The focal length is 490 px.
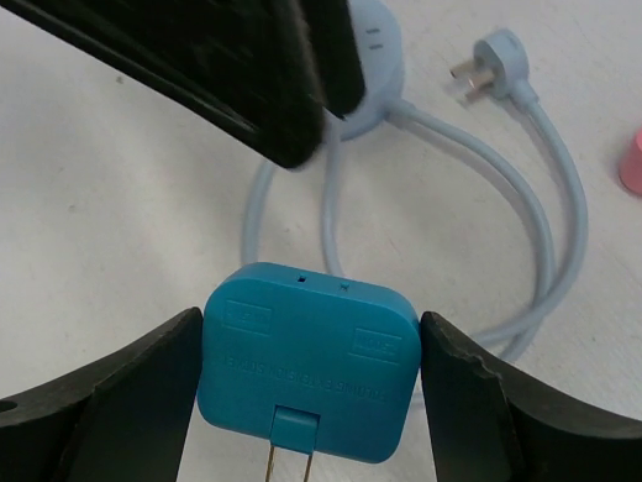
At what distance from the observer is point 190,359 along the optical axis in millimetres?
131

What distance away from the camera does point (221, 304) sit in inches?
5.39

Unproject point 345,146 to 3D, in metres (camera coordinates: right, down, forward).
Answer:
(0.016, -0.060, 0.315)

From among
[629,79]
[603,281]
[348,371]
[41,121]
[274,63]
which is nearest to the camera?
[274,63]

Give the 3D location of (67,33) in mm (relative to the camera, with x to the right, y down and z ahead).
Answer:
(-50, -41, 98)

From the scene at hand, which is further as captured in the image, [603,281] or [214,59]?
[603,281]

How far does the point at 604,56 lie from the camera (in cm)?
30.5

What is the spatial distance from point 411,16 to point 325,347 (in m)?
0.287

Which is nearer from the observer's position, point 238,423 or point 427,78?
point 238,423

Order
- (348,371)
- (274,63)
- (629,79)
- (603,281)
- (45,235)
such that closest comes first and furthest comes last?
(274,63) → (348,371) → (603,281) → (629,79) → (45,235)

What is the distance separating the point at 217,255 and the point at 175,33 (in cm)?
21.2

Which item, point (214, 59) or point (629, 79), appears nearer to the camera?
point (214, 59)

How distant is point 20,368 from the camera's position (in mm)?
301

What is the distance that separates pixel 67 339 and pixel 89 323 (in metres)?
0.017

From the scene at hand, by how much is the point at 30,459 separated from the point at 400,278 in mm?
231

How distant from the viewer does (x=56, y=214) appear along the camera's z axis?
0.339 metres

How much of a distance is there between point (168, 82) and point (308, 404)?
93 mm

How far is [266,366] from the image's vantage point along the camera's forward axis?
0.139 meters

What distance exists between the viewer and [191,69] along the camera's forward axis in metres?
0.104

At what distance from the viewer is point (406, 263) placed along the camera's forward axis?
0.280 m

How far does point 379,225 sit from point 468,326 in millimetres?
79

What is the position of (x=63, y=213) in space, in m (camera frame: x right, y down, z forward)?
(-0.178, -0.019, 0.338)

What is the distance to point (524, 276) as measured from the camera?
26.5 cm
